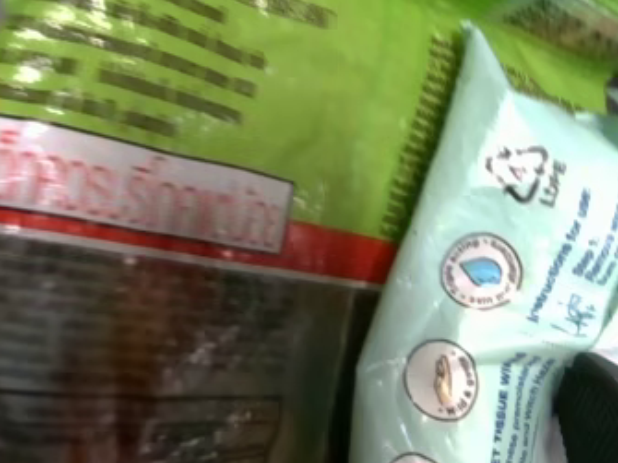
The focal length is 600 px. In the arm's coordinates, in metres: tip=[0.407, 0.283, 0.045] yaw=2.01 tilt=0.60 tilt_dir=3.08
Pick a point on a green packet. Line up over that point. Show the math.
Green packet: pixel (220, 65)
Where the gripper would land: (259, 387)
Error right in the picture ~ -0.011 m
Error up in the picture ~ 0.047 m
Picture right, in the arm's axes = (cos(yaw), sin(yaw)) = (cos(2.01), sin(2.01)) = (-0.425, 0.905)
Picture up, in the arm's axes = (-sin(yaw), cos(yaw)) = (-0.905, -0.425)
Move = error right * picture right + error up * picture up = -0.011 * (-0.425, 0.905) + 0.047 * (-0.905, -0.425) = (-0.038, -0.030) m
Target = tip + move = (0.407, 0.283) + (-0.038, -0.030) = (0.369, 0.253) m
Distance to move = sqrt((-0.038)**2 + (-0.030)**2) = 0.048 m
Lined up already (within 0.02 m)? 0.048 >= 0.02, so no
